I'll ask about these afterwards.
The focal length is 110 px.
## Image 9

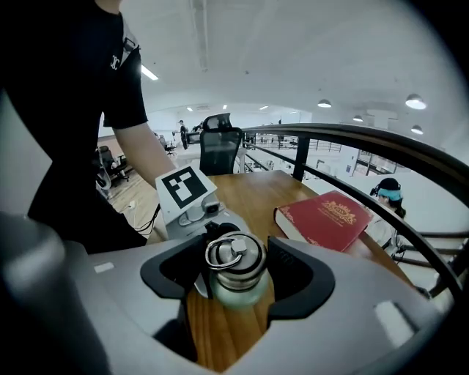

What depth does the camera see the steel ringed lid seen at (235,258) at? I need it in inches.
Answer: 3.2
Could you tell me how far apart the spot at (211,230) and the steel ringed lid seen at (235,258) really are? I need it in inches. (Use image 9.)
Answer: 3.7
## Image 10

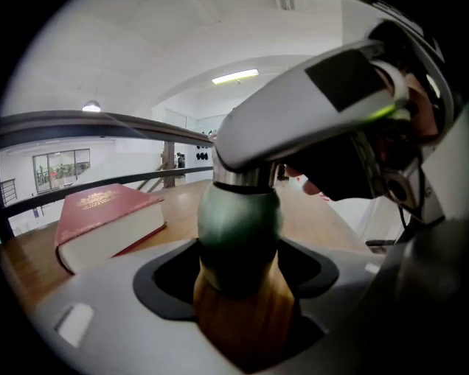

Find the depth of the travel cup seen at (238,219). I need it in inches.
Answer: 2.9
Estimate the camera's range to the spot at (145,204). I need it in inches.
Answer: 5.5
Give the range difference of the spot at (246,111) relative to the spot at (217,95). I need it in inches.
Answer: -111.6
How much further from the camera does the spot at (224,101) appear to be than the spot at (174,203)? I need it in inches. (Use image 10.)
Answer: 103.9
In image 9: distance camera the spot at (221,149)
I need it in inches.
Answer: 40.3
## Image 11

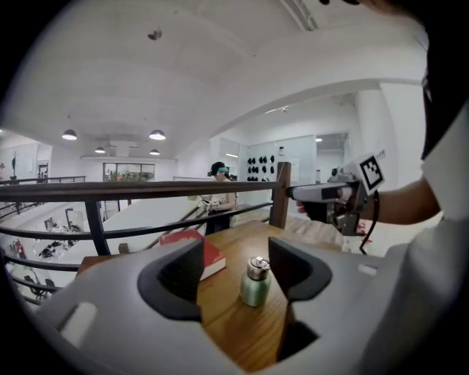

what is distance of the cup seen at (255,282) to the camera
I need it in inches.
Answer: 7.6
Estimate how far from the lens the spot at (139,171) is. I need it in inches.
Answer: 175.0
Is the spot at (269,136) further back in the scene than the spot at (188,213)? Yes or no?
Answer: yes
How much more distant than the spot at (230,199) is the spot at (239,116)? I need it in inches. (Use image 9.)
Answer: 162.0
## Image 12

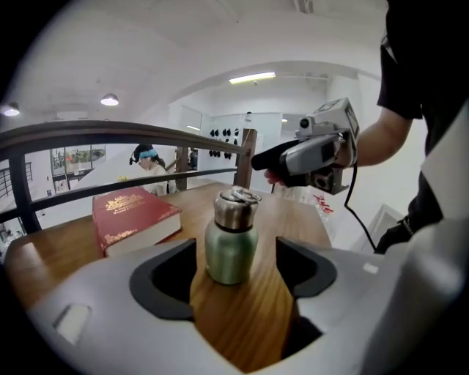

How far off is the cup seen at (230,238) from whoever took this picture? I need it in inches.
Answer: 4.4
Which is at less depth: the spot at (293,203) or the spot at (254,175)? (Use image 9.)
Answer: spot at (293,203)
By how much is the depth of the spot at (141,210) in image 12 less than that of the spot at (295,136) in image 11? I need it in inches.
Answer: 105.4
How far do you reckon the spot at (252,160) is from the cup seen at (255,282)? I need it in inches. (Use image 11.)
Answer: 164.5
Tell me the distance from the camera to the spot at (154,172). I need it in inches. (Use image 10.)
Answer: 17.3
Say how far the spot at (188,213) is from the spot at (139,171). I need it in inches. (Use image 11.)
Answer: 192.7
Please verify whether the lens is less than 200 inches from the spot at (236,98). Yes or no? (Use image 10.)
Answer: yes
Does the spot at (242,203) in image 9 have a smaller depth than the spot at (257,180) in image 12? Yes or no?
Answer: yes
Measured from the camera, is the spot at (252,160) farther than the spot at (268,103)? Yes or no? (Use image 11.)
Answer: yes
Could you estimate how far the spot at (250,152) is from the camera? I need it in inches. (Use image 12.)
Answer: 51.0
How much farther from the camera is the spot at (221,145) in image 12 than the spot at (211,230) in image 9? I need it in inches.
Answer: 24.6
